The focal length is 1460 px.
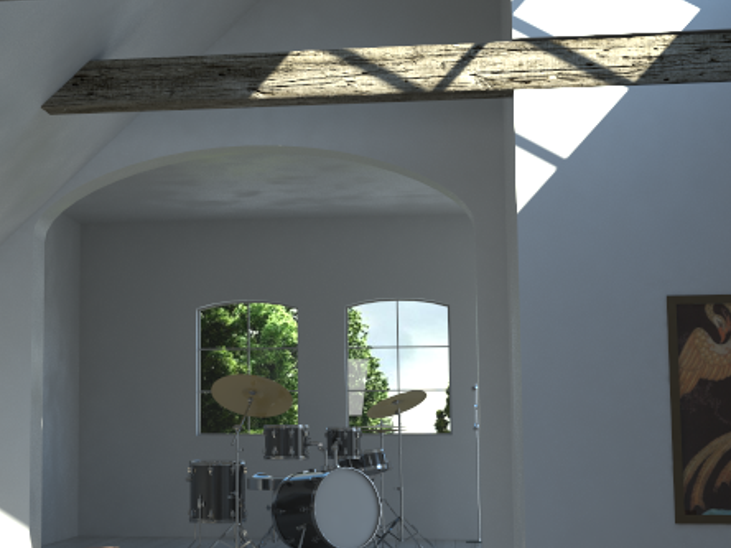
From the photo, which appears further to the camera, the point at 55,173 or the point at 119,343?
the point at 119,343

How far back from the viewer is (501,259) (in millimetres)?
8310

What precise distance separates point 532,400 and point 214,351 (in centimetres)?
704

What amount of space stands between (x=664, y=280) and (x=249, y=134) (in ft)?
8.76

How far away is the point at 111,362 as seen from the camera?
13.6 m

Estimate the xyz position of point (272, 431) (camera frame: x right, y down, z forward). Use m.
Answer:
(-0.71, 1.20, 11.10)

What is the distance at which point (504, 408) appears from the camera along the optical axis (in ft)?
27.0

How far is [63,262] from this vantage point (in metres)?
13.1

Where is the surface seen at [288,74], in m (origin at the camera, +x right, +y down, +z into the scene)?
(-0.38, -0.98, 7.20)

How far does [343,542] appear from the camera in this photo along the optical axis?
10981mm

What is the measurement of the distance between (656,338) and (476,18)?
242 cm

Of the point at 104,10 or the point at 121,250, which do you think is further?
the point at 121,250

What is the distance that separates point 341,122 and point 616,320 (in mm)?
2243

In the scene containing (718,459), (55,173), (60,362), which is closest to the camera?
(718,459)

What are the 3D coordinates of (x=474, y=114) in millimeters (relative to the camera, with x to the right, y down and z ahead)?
(614, -908, 8406)

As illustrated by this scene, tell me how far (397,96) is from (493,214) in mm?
1358

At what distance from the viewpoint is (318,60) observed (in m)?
7.20

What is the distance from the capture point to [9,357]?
840 cm

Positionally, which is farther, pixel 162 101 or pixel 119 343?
pixel 119 343

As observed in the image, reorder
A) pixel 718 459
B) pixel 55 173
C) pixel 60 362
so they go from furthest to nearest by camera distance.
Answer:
pixel 60 362
pixel 55 173
pixel 718 459

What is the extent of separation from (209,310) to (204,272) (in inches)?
14.4

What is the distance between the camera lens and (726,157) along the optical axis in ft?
23.1

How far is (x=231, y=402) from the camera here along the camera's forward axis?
1113cm
